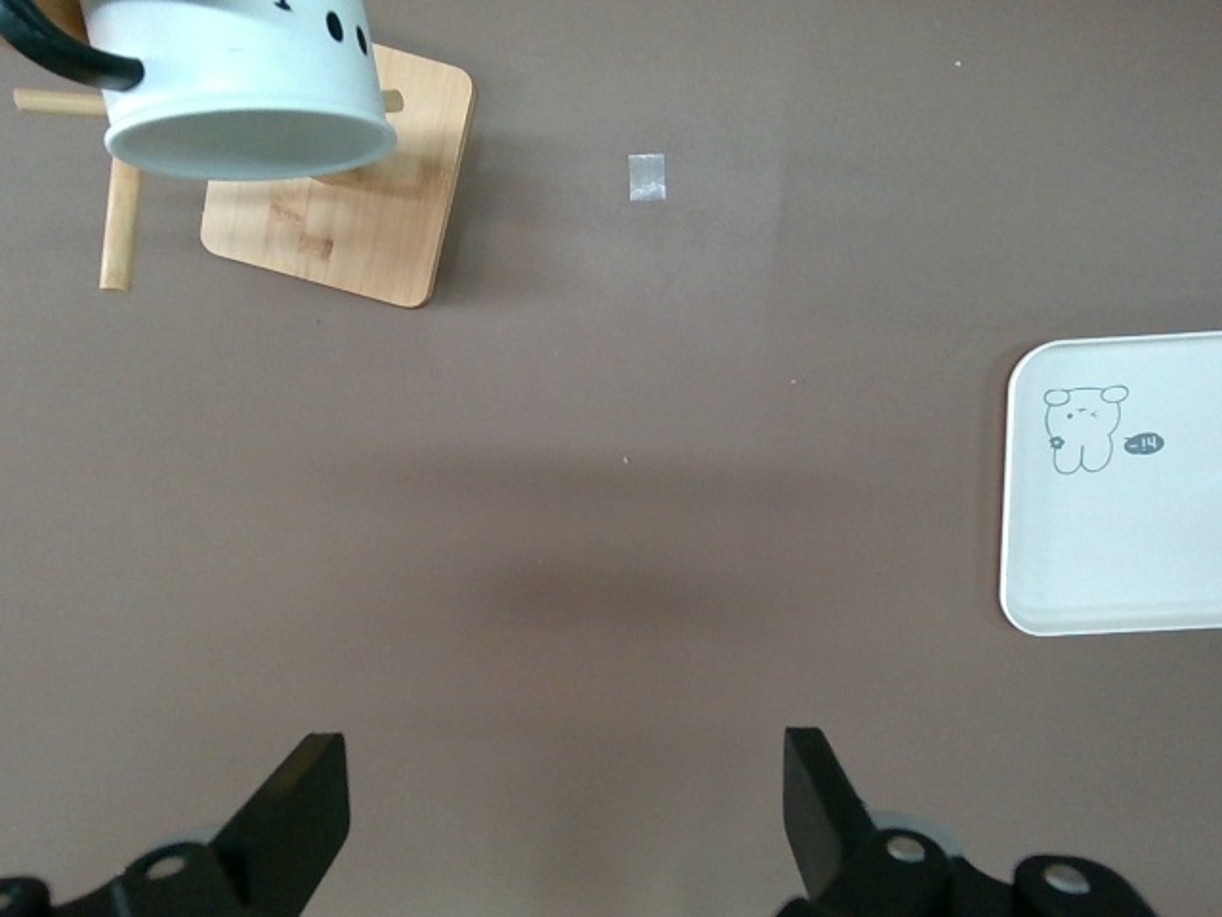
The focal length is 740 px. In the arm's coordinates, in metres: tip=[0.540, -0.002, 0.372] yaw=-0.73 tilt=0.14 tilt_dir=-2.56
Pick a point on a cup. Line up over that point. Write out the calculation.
Cup: at (235, 90)
Where the gripper would land: (620, 438)
Error right in the picture ≈ -0.106 m
Error up in the picture ≈ 0.162 m
Picture right, in the arm's axes = (cos(yaw), sin(yaw)) = (cos(-0.73), sin(-0.73)) = (0.745, -0.667)
Picture up, in the arm's axes = (-sin(yaw), cos(yaw)) = (0.667, 0.745)
Move = error right · picture right + error up · picture up = -0.106 · (0.745, -0.667) + 0.162 · (0.667, 0.745) = (0.029, 0.191) m
Goal = tip + move = (0.540, -0.002) + (0.029, 0.191) = (0.569, 0.189) m
Distance to move = √(0.029² + 0.191²) = 0.193 m
Lined up to begin with (within 0.02 m)? 0.193 ≥ 0.02, so no
